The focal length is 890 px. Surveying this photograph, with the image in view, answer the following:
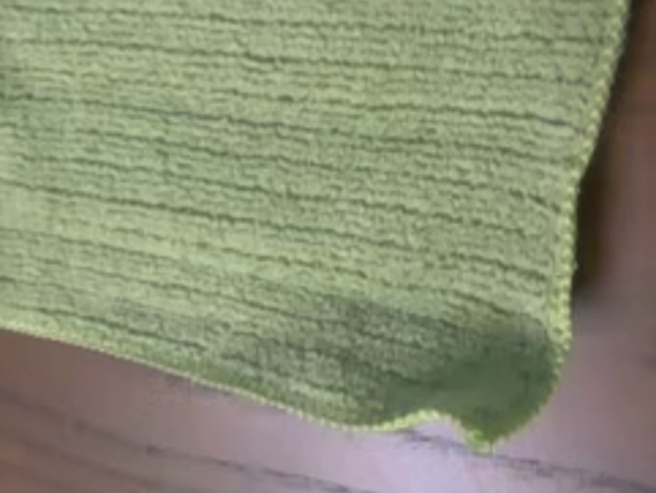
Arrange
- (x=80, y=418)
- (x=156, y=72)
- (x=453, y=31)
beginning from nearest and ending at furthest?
(x=453, y=31), (x=156, y=72), (x=80, y=418)

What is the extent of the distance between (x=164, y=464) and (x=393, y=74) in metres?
0.123

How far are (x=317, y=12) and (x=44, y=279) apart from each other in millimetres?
106

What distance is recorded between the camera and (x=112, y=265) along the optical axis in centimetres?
22.9

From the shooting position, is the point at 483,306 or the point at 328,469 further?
the point at 328,469

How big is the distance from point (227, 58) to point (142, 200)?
43mm

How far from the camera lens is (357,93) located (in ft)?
0.644

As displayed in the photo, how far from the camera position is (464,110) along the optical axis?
0.189m

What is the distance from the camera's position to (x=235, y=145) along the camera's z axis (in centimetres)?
20.8

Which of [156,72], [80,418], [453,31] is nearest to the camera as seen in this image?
[453,31]

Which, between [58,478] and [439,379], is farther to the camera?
[58,478]

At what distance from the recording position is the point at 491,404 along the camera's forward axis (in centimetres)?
19.0

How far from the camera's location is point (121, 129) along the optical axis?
217mm

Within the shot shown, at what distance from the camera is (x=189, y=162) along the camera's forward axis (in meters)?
0.213

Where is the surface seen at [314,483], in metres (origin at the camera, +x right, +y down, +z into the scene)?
(-0.004, 0.061, 0.226)

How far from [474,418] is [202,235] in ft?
0.253

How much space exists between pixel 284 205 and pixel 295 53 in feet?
0.114

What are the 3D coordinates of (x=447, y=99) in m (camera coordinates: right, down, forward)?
(0.024, -0.030, 0.190)

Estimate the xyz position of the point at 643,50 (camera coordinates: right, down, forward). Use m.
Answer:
(0.057, -0.036, 0.176)

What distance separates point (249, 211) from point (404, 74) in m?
0.048

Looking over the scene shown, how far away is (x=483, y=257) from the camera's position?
195 mm

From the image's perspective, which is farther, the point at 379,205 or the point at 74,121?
the point at 74,121

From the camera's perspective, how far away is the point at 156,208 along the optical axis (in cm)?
22.0
